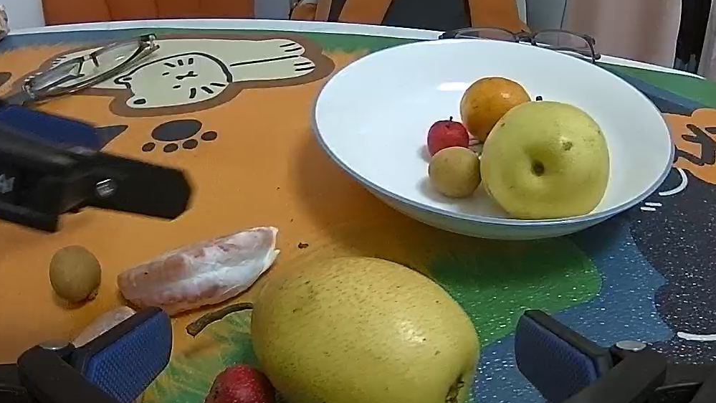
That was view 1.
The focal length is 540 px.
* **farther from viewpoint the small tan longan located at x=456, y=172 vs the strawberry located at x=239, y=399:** The small tan longan
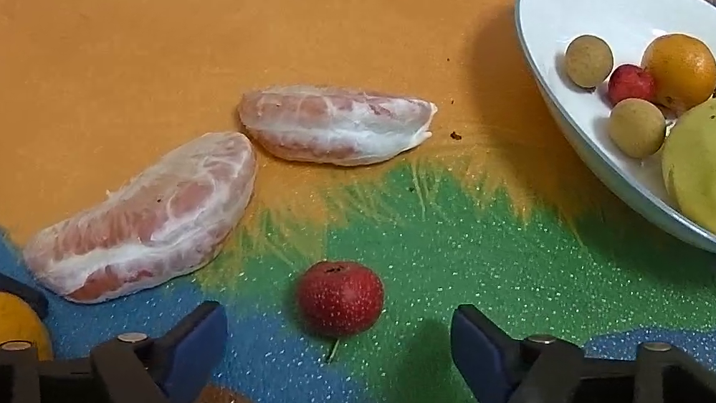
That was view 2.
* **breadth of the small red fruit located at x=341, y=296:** 2.7 centimeters
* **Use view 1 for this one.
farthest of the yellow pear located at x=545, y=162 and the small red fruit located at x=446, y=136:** The small red fruit
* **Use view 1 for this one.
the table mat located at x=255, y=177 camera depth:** 31.1 centimeters
